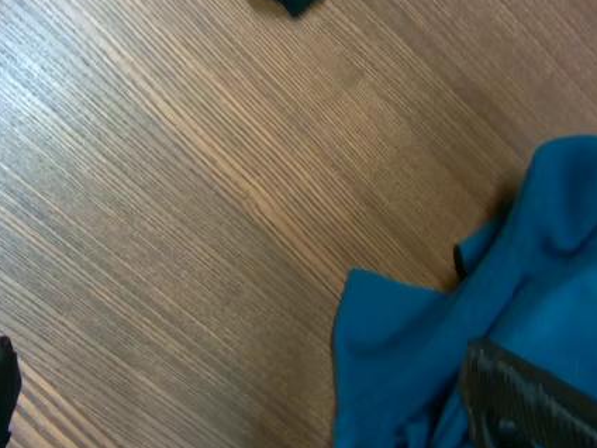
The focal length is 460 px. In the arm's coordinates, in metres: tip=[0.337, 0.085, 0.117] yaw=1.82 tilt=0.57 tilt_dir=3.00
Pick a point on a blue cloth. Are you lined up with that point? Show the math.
Blue cloth: pixel (577, 262)
Where the gripper would land: (175, 285)
Error right in the picture ≈ 0.181 m
Error up in the picture ≈ 0.014 m
Picture right, in the arm's axes = (cos(yaw), sin(yaw)) = (cos(1.82), sin(1.82)) = (-0.247, 0.969)
Picture up, in the arm's axes = (-sin(yaw), cos(yaw)) = (-0.969, -0.247)
Move = error right · picture right + error up · picture up = 0.181 · (-0.247, 0.969) + 0.014 · (-0.969, -0.247) = (-0.058, 0.172) m
Goal = tip + move = (0.337, 0.085) + (-0.058, 0.172) = (0.279, 0.257) m
Distance to move = √((-0.058)² + 0.172²) = 0.182 m
Lined up (within 0.02 m)? 0.182 ≥ 0.02, so no
